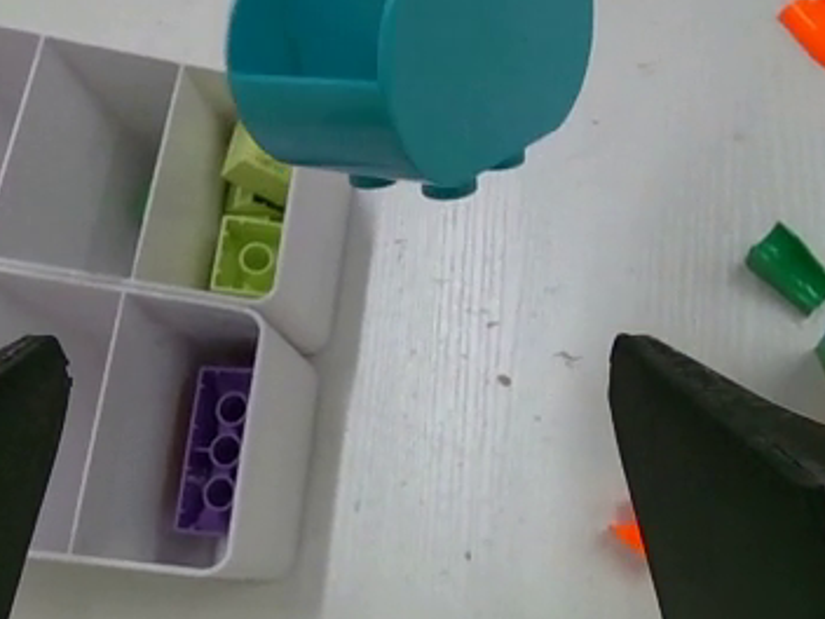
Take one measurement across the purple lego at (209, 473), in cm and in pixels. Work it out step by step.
Real size ≈ 6.2 cm
Edges: (200, 532), (225, 370)
Size in pixels = sqrt((225 - 200)^2 + (532 - 370)^2) = 164 px
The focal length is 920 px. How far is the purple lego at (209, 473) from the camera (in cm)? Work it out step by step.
Distance = focal length * real size / size in pixels = 920 * 6.2 / 164 = 34.8 cm
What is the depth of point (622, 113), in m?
0.41
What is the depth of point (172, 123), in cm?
35.6
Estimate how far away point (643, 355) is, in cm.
13.4
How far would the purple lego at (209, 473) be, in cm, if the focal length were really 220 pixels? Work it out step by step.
Distance = focal length * real size / size in pixels = 220 * 6.2 / 164 = 8.3 cm
